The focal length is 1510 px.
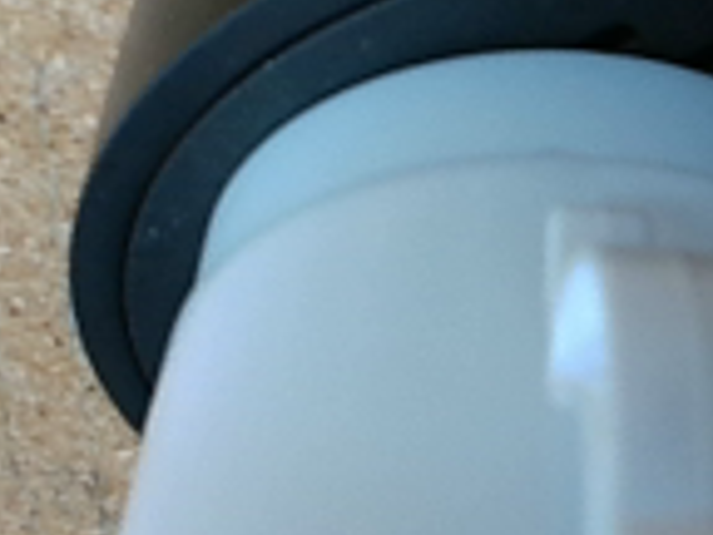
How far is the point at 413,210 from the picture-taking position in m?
0.11

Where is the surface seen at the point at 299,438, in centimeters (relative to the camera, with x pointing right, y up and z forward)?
(-0.4, -1.1, 9.6)

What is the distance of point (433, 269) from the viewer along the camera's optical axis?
0.334ft

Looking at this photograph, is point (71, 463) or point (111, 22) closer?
point (111, 22)

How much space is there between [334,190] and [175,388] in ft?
0.06

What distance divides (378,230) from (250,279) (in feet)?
0.04

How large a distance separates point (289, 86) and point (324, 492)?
0.04 meters

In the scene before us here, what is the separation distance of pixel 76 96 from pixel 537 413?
0.09 meters

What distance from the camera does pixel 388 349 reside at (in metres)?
0.10

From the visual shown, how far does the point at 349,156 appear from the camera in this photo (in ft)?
0.38

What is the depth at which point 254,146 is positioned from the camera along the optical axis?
129 millimetres

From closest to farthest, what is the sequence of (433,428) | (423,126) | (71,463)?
(433,428) → (423,126) → (71,463)

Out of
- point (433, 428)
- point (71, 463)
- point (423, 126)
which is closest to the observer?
point (433, 428)

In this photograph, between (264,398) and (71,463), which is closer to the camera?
(264,398)

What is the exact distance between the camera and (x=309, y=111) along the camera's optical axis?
125 millimetres

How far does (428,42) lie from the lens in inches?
4.63

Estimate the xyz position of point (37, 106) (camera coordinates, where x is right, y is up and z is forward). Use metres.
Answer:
(-0.035, 0.018, 0.173)

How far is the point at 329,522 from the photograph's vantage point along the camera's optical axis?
0.09 metres

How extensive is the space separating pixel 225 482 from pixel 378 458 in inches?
0.45

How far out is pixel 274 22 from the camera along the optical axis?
0.12 meters

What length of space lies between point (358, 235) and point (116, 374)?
0.192 ft

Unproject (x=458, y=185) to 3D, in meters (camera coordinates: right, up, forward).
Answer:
(0.007, 0.006, 0.108)

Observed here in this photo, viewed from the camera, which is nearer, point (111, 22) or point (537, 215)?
point (537, 215)
